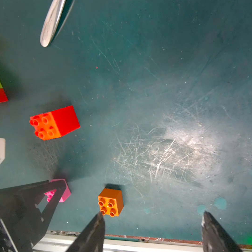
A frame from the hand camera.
[request] How much does the red brick @ column 55, row 122 measure along its longest side (centimeters)? Digits only.
[reply] 5.9
[request] More than 2 centimetres wide: is that true of the orange brick @ column 110, row 202? Answer yes or no.
[reply] yes
[request] the depth at the red brick @ column 55, row 122 (centimeters)? Digits only.
[reply] 20.7
